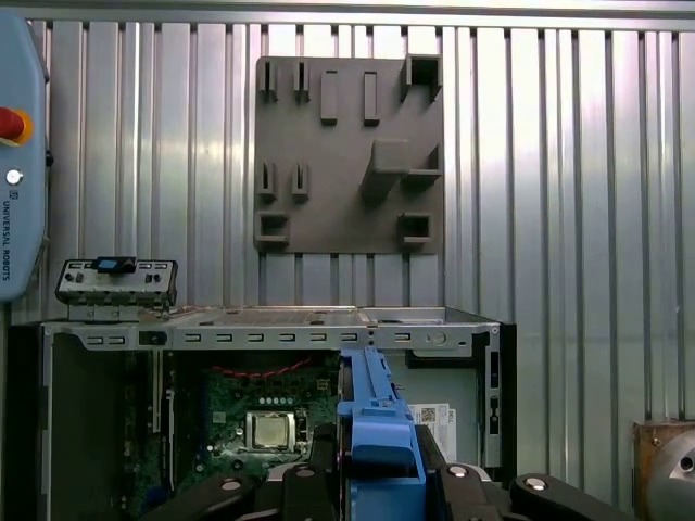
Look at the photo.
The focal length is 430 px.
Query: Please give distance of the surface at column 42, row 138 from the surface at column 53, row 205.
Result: 2.9 inches
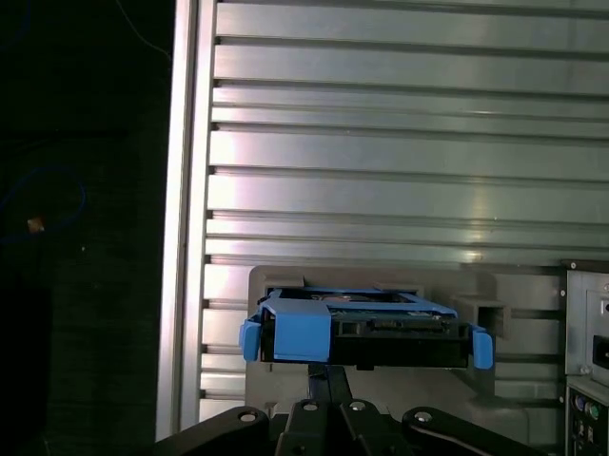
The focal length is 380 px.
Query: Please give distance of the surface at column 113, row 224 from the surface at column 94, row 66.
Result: 19.6 inches
